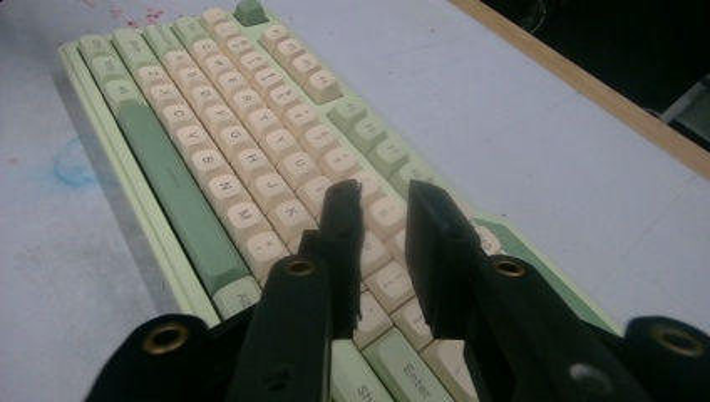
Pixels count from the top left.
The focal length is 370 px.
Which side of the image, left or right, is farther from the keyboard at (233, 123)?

Right.

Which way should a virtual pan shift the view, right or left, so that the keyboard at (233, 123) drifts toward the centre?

Left.

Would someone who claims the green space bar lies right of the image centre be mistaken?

Yes.

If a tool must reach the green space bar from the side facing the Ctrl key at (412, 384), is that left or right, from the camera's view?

Right.

